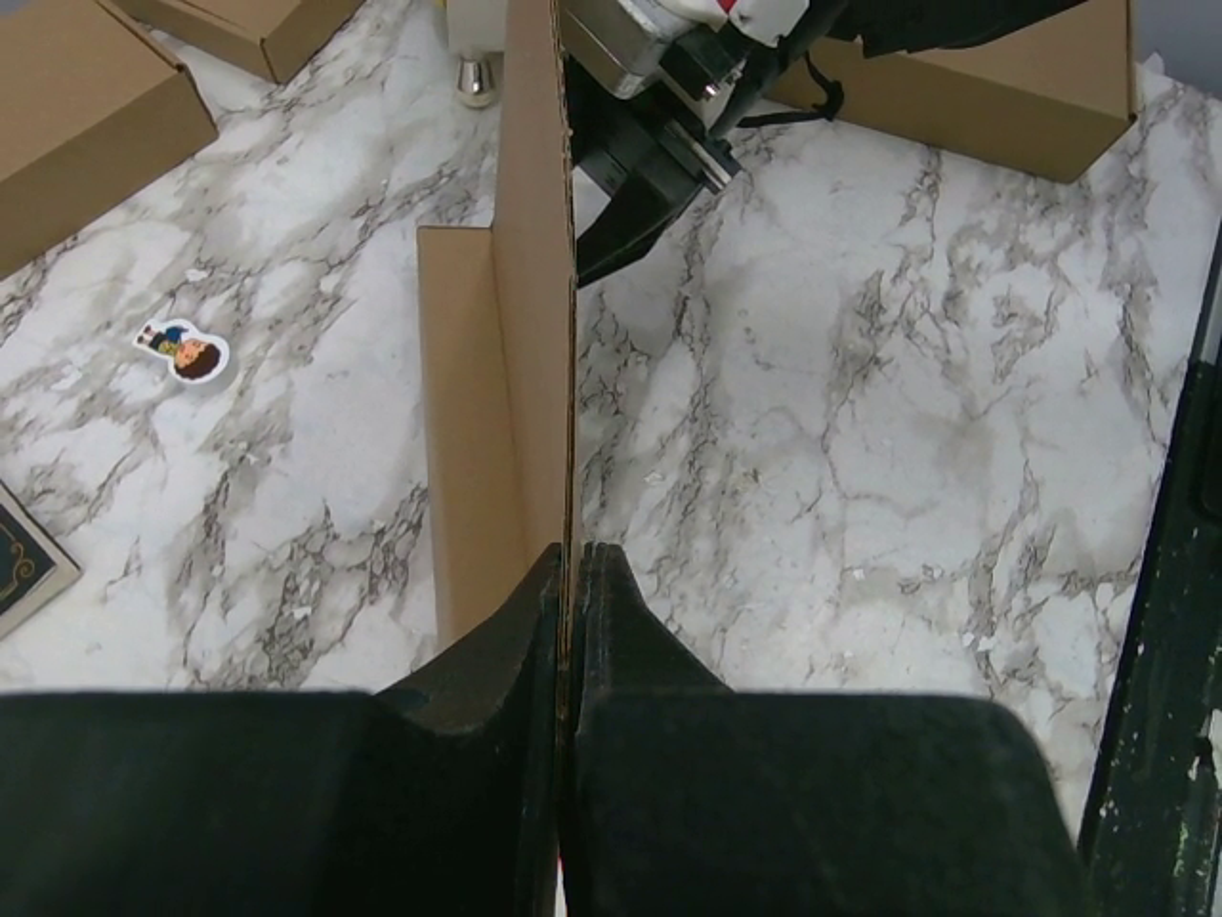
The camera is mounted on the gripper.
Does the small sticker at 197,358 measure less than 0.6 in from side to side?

Nope.

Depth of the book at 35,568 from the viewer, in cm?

Around 34.1 cm.

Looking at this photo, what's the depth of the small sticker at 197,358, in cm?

Around 38.7 cm.

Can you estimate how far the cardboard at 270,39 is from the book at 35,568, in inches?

Around 12.9 in.

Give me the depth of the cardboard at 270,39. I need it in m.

Around 0.445 m.

